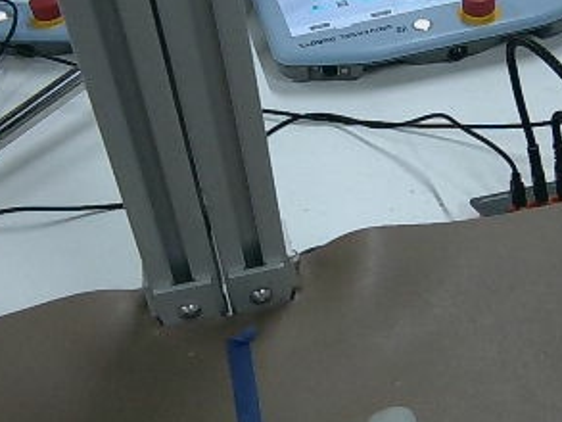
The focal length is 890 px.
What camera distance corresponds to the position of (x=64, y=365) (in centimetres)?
40.8

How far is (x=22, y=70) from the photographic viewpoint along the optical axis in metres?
0.80

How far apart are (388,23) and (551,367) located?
43.4cm

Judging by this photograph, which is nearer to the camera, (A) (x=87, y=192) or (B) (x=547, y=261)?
(B) (x=547, y=261)

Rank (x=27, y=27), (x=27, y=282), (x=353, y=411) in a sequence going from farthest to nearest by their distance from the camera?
(x=27, y=27)
(x=27, y=282)
(x=353, y=411)

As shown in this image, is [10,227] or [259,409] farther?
[10,227]

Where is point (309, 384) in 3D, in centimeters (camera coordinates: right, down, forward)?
(1.3, 7.4, 38.2)

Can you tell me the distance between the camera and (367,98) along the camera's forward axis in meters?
0.72

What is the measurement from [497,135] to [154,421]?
38.2 centimetres

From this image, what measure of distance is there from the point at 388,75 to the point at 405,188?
14.5 cm

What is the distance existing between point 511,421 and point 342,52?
16.70 inches

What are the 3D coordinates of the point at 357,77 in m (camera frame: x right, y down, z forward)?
(0.064, -0.112, 0.737)

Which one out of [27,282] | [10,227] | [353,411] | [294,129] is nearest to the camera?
[353,411]

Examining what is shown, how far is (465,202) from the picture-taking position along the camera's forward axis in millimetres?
612

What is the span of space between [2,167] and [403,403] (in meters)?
0.44

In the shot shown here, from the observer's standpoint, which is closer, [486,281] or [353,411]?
[353,411]

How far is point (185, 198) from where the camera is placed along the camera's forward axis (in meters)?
0.37

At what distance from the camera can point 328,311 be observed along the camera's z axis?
0.41 m

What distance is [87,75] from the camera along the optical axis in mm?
328

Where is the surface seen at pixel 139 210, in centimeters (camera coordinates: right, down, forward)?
(-5.8, 0.0, 37.1)

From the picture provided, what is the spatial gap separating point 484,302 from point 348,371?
7.3 centimetres

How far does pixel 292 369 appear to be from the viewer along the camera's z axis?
1.276 ft

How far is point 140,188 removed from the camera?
364 mm
